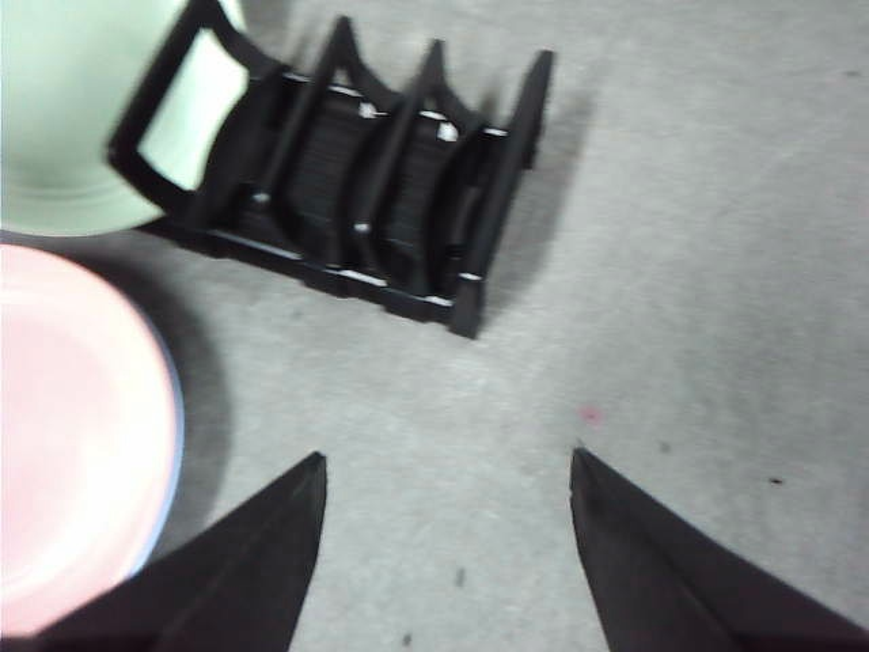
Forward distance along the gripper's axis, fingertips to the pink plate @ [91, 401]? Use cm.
16.7

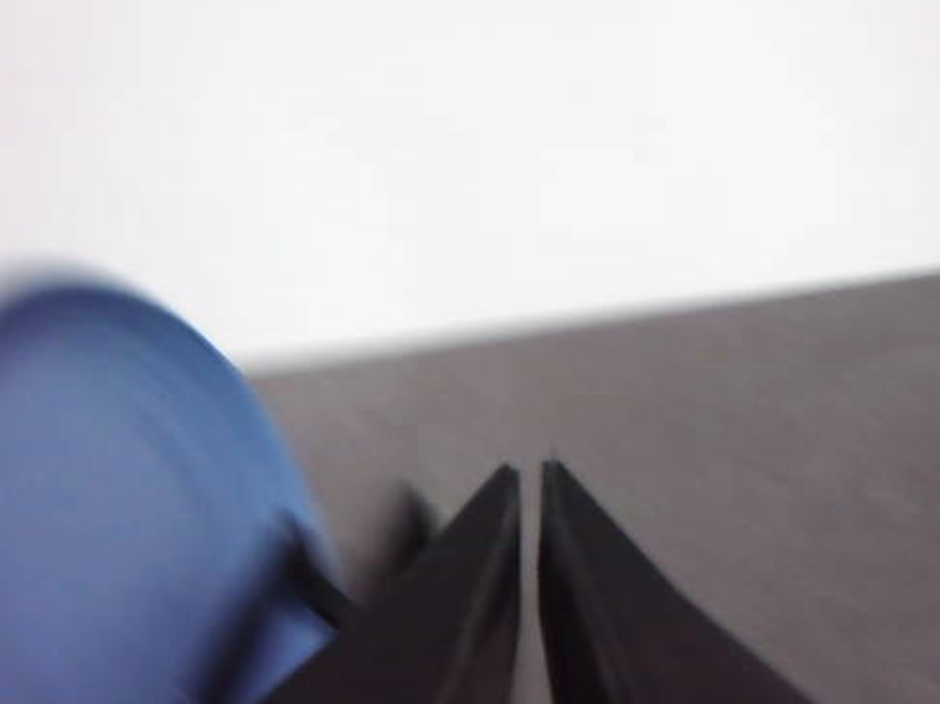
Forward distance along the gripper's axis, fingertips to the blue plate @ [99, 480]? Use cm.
17.1

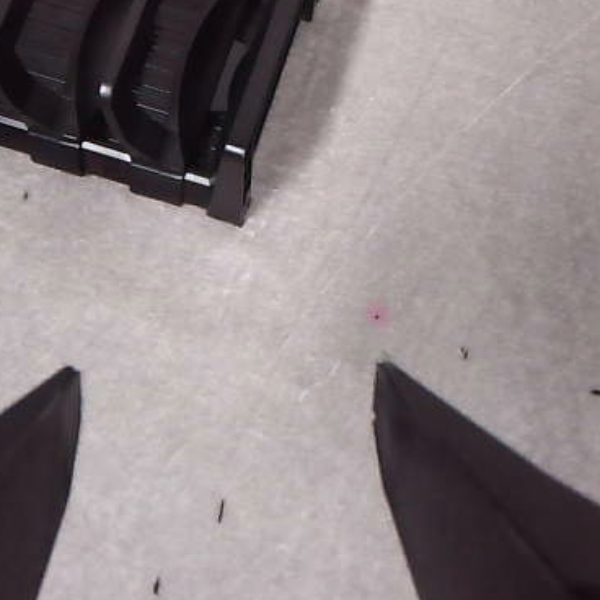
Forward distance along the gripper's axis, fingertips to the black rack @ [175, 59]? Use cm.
22.9

